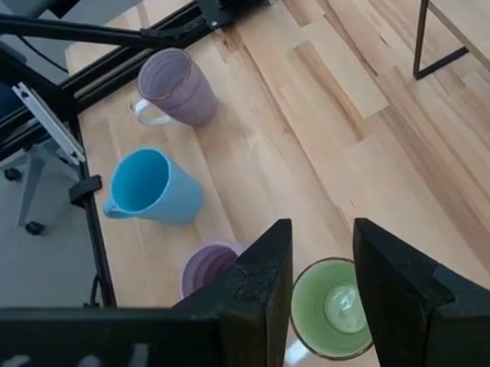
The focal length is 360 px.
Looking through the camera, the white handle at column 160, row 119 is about 56.0 cm away.
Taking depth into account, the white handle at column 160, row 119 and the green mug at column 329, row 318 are 38.2 cm apart.
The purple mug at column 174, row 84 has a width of 9.9 cm.
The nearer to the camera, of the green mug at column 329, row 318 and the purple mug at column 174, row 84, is the green mug.
